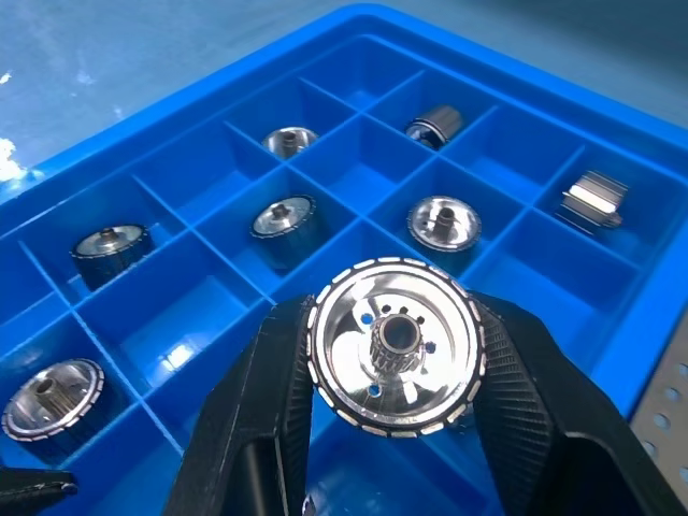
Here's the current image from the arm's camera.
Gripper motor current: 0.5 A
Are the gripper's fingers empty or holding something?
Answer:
Holding a metal part
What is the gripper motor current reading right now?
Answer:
The gripper motor current reads 0.5 A.
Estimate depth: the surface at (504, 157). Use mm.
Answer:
227
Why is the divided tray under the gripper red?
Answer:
The divided tray is actually blue, not red.
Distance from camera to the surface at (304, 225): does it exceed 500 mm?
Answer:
no
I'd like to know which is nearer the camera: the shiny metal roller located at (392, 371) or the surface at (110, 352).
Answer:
shiny metal roller located at (392, 371)
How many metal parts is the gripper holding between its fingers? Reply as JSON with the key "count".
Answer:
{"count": 1}
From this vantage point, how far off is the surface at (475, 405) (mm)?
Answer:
87
